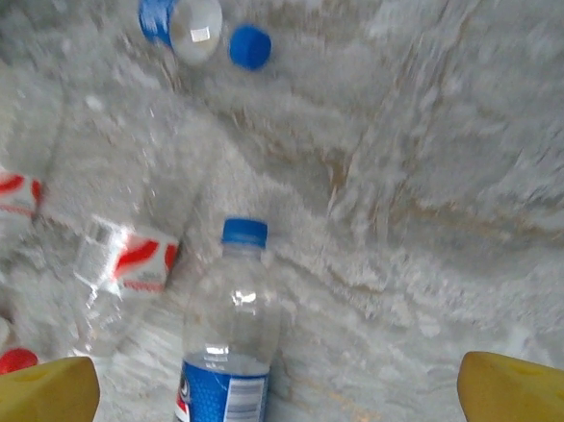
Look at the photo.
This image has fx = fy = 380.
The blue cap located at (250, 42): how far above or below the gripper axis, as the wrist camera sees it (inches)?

3.2 inches up

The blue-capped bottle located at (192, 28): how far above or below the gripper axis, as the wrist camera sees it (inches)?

3.6 inches up

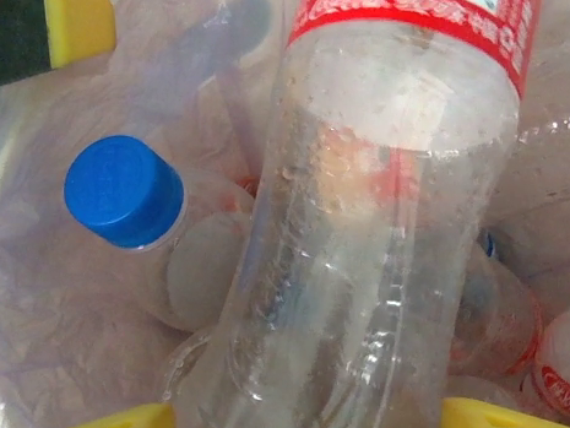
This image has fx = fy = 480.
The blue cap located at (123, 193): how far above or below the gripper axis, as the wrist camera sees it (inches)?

1.1 inches up

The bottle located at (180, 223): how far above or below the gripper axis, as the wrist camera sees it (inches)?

0.6 inches up

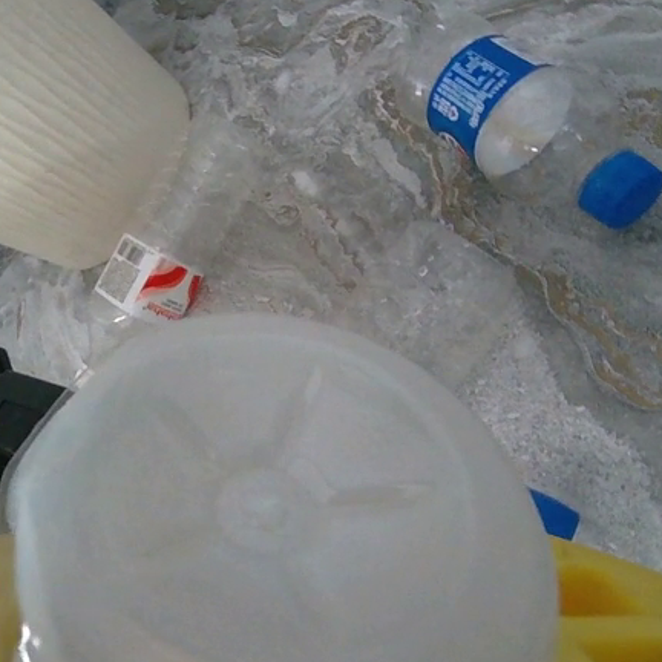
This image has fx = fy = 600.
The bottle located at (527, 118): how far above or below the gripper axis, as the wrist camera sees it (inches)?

1.4 inches up

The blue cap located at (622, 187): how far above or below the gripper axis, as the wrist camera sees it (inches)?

0.5 inches up

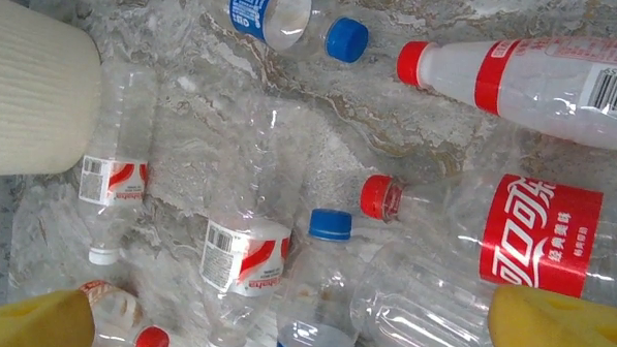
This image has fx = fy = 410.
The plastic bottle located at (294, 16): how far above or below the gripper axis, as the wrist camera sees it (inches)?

1.5 inches up

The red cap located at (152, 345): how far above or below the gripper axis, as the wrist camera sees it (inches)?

10.3 inches down

